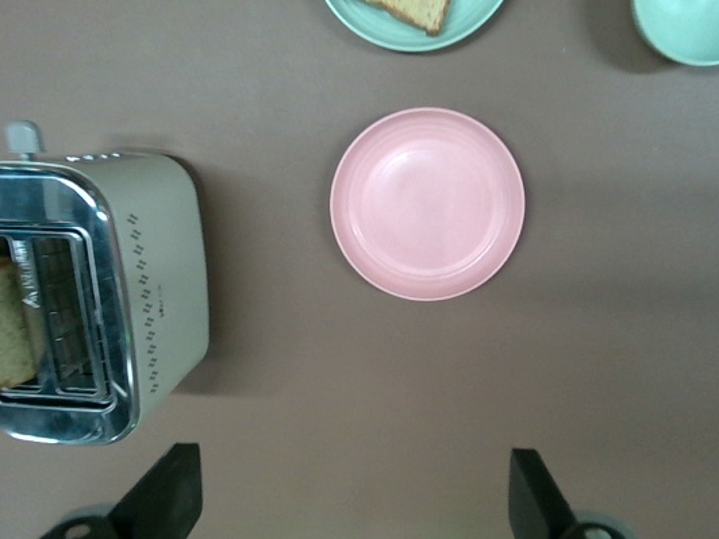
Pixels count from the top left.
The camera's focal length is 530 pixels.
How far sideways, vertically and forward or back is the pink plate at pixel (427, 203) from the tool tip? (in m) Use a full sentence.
To bring the fingertips to the pink plate at pixel (427, 203), the gripper must move 0.050 meters to the right, 0.107 meters up and 0.401 meters forward.

